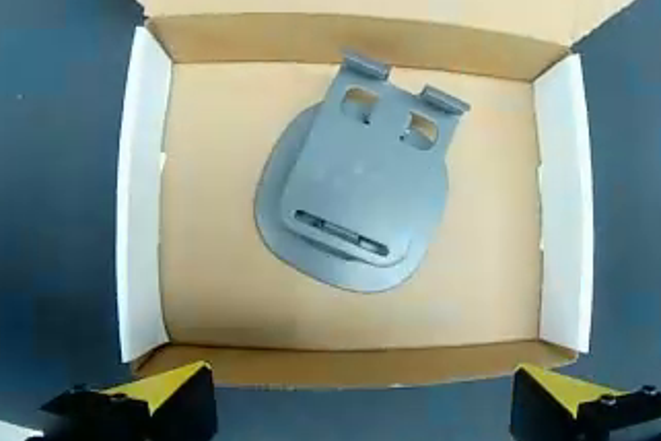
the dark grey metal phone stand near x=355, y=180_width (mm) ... 80
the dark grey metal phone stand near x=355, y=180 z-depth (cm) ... 17.5
